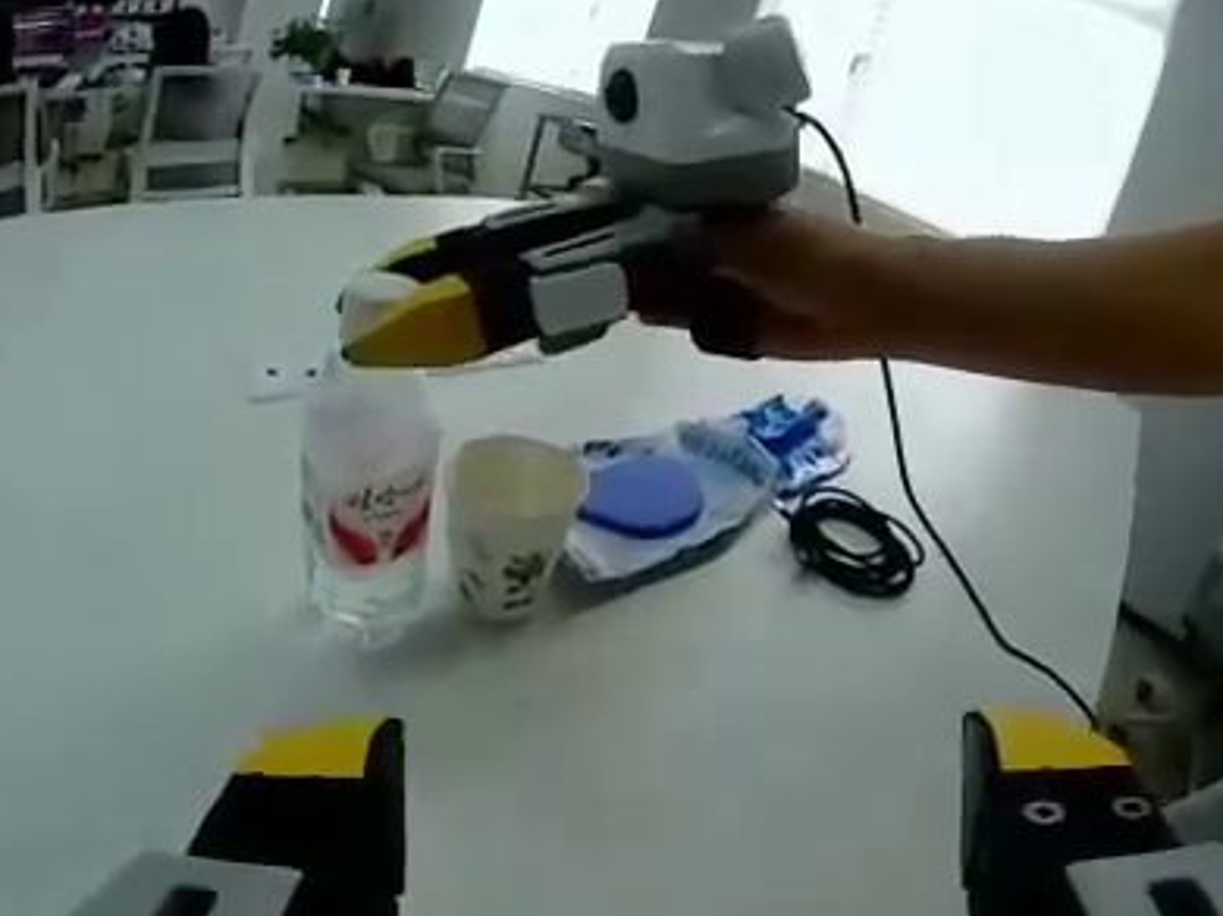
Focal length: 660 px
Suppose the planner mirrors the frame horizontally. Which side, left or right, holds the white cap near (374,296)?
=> right
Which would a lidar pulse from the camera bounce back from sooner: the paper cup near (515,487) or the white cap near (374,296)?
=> the white cap
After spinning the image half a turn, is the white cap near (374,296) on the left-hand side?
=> no
